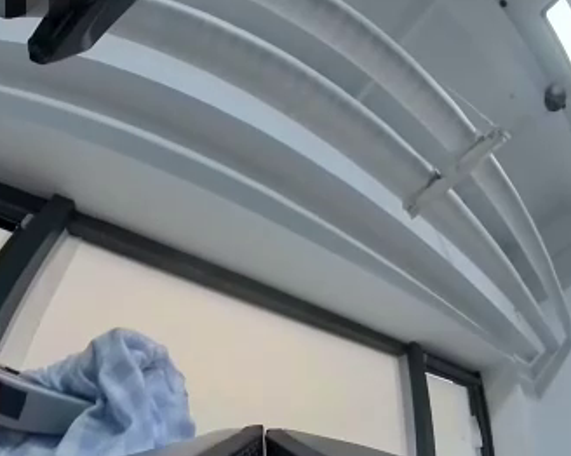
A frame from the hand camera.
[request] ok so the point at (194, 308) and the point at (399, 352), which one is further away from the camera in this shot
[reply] the point at (399, 352)
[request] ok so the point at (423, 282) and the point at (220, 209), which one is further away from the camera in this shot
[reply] the point at (423, 282)
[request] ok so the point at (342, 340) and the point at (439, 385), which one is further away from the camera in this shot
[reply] the point at (439, 385)
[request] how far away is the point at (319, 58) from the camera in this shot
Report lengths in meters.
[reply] approximately 1.36 meters
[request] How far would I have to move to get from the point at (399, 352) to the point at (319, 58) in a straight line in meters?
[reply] approximately 1.60 meters
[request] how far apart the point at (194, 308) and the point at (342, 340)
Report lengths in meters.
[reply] approximately 0.68 meters
